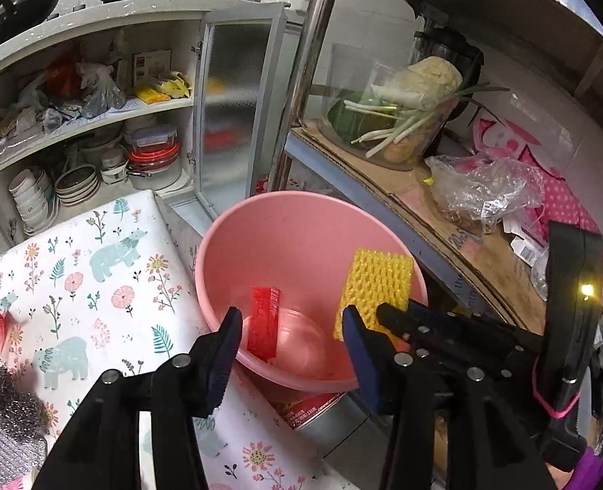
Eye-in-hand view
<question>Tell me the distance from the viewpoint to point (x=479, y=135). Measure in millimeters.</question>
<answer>402 mm or so.</answer>
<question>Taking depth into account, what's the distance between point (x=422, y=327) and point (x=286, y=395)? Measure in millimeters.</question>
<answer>The distance is about 282 mm.</answer>
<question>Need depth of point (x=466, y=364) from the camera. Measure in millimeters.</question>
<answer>97 mm, roughly.</answer>
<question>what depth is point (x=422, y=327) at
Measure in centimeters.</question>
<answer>I'd estimate 13.3 cm.</answer>
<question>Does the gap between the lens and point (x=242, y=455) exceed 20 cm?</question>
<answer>no</answer>
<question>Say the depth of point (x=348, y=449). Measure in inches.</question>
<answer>Its depth is about 18.9 in.</answer>
